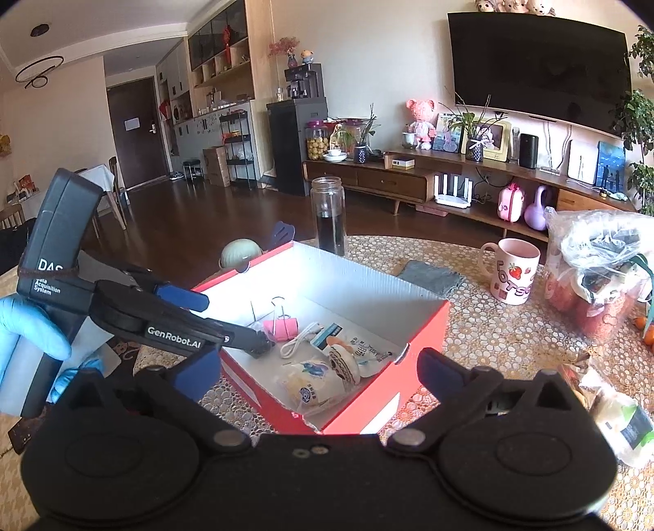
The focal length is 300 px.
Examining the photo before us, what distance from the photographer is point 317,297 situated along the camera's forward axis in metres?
0.510

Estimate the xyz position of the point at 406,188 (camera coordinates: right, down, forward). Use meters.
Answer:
(0.574, -0.608, 1.922)

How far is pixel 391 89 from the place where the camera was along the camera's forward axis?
1938 mm

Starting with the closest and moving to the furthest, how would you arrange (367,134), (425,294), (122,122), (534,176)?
(425,294) < (534,176) < (367,134) < (122,122)

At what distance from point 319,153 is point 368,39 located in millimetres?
1071

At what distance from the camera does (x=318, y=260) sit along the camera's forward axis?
467 mm

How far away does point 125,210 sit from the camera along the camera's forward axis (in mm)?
3408

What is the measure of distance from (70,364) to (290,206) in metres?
2.465

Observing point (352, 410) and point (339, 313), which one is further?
point (339, 313)

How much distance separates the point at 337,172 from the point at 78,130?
135.49 inches

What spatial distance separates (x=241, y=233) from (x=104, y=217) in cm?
268.0

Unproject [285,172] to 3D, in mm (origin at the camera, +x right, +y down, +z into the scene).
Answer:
(-326, -1005, 2736)

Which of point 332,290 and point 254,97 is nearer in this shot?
point 332,290

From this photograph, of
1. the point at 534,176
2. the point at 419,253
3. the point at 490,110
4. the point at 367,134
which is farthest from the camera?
the point at 367,134

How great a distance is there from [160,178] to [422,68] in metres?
4.670

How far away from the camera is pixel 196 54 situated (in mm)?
3053

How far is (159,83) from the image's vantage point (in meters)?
4.000

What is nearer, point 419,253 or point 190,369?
point 190,369

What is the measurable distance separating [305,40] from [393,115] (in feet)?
3.900

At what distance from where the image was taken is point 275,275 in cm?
49.0

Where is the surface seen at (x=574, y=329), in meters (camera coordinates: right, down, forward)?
(0.429, 0.086, 0.376)

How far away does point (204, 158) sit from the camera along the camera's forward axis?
3.541 meters

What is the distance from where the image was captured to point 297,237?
6.618ft
